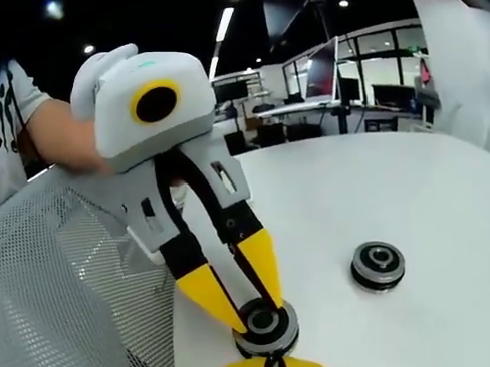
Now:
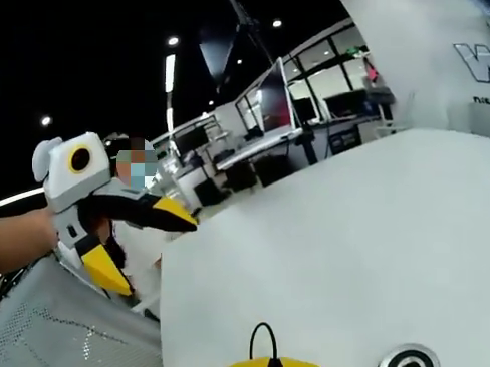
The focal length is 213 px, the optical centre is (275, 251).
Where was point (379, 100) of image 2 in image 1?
[424, 102]
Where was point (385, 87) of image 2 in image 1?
[433, 92]
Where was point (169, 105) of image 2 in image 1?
[215, 54]
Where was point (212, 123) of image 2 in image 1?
[255, 80]
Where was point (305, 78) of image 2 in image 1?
[359, 61]
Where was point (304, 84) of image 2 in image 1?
[356, 66]
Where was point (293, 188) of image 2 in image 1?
[320, 147]
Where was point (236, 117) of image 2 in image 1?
[280, 80]
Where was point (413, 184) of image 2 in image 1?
[423, 169]
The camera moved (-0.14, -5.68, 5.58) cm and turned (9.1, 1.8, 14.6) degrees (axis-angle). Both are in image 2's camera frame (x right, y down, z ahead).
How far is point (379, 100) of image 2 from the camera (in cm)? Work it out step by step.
In image 1: (424, 102)
Lens distortion: too large to triangulate
Depth ≈ 154.7 cm
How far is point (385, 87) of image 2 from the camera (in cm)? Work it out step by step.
In image 1: (433, 92)
Lens distortion: too large to triangulate
Depth ≈ 140.1 cm
